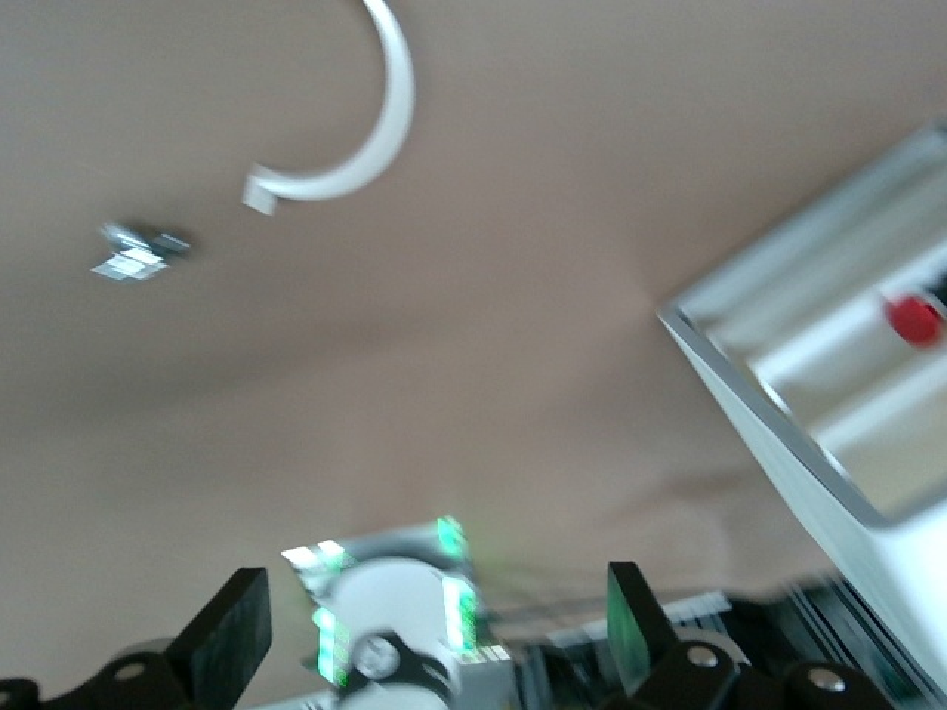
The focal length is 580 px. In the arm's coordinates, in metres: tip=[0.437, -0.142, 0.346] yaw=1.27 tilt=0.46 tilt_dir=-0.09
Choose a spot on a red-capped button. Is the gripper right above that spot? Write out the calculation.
Red-capped button: pixel (915, 318)
Spot straight below the gripper: (416, 216)
Gap right in the image ≈ 0.312 m
Gap up in the image ≈ -0.030 m
Image right, in the arm's axes = (cos(yaw), sin(yaw)) = (cos(1.27), sin(1.27)) = (0.296, 0.955)
Image up, in the arm's axes = (-sin(yaw), cos(yaw)) = (-0.955, 0.296)
Move = gap right × image right + gap up × image up = 0.312 × (0.296, 0.955) + (-0.030) × (-0.955, 0.296) = (0.121, 0.289) m
Goal = tip + move = (0.437, -0.142) + (0.121, 0.289) = (0.558, 0.147) m
Distance to move = √(0.121² + 0.289²) = 0.313 m
Lined up (within 0.02 m)? 0.313 ≥ 0.02, so no
